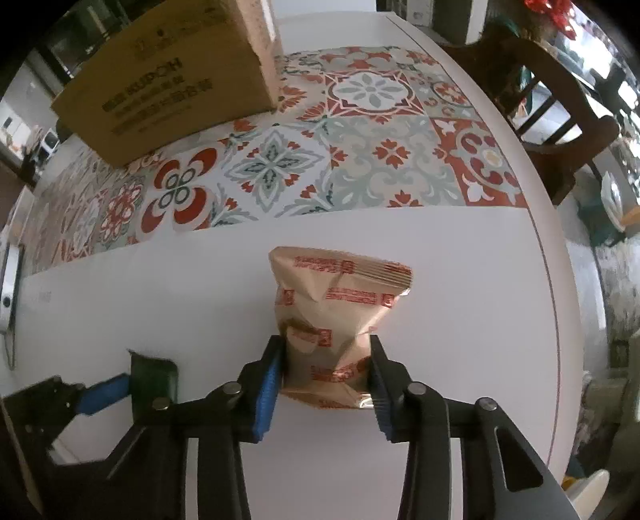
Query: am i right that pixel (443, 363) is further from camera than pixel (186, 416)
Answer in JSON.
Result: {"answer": true}
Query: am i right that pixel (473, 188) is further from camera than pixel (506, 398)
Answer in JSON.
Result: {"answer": true}
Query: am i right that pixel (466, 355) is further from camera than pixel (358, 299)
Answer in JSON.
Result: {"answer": true}
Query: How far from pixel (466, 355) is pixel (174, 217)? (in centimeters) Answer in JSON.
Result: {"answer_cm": 22.7}
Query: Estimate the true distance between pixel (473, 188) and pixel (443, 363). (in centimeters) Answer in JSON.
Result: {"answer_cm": 12.0}
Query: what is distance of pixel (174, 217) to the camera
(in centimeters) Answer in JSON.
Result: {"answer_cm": 16.9}
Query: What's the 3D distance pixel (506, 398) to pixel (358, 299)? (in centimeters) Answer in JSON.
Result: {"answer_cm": 11.6}
